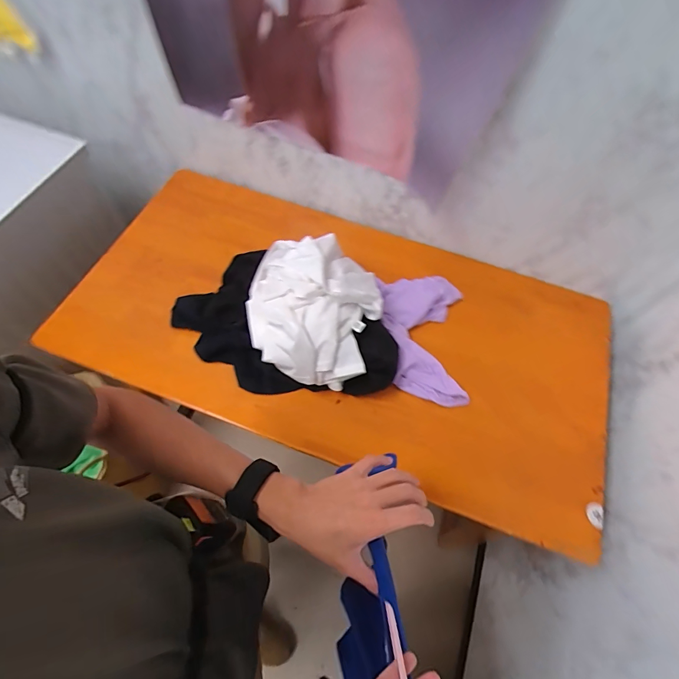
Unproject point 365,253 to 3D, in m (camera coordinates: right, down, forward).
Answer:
(0.065, -0.214, 0.954)

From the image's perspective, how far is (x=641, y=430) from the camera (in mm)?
781

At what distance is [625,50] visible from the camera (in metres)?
0.54

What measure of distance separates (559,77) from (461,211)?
0.963ft

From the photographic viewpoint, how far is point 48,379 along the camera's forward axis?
317mm

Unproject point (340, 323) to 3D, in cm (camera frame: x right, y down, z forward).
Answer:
(0.3, -3.1, 72.1)

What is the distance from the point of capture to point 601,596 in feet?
2.38

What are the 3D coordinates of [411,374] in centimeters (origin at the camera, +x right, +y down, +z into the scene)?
(14.5, 7.1, 77.6)

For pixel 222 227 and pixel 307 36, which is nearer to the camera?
pixel 307 36

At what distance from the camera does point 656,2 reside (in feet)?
1.61

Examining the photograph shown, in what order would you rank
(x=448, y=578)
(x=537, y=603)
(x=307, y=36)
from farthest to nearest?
1. (x=448, y=578)
2. (x=537, y=603)
3. (x=307, y=36)

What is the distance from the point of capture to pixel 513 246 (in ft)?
2.91

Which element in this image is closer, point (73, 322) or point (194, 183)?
point (73, 322)

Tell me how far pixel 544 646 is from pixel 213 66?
1431mm

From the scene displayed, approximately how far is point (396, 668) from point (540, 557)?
0.85 m

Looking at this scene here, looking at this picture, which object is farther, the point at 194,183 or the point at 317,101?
the point at 194,183

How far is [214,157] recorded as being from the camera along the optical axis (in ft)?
3.15

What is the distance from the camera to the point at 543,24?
55.1 centimetres

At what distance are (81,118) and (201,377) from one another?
0.81m

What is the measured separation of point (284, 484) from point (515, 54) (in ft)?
2.37

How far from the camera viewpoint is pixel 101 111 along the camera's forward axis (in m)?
0.98

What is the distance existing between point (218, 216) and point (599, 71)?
807mm

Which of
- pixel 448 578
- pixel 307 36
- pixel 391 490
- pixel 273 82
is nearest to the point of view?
pixel 391 490
